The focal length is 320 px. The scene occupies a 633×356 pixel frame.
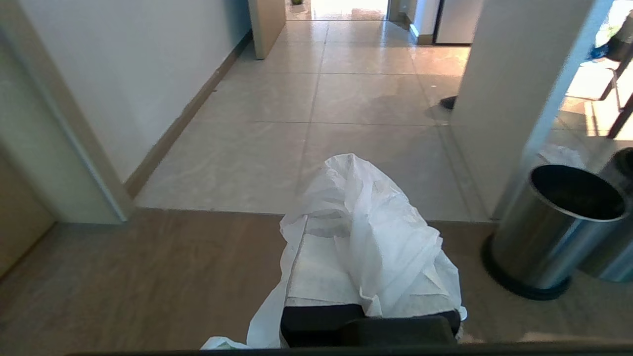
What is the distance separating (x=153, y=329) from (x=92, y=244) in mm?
405

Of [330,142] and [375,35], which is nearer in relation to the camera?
[330,142]

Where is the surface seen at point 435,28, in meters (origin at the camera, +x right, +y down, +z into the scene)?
(0.858, -1.110, 2.315)

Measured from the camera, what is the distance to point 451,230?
1.04 m

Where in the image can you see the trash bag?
(390,237)

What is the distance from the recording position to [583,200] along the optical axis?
817 mm

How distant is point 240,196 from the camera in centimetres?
117.9

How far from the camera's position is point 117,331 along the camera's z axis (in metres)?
0.82

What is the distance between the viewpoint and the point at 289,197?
1.17 m

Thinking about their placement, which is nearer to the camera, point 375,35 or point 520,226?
point 520,226

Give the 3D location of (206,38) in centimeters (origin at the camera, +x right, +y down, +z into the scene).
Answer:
(-61.1, -80.6, 179.3)

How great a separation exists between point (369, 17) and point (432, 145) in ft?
6.92

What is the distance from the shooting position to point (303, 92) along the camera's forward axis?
182.0 cm

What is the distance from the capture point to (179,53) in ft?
4.90

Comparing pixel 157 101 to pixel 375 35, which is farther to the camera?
pixel 375 35

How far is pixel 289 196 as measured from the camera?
117.5 cm

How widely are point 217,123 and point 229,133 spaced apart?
0.12 meters

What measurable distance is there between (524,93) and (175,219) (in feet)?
3.75
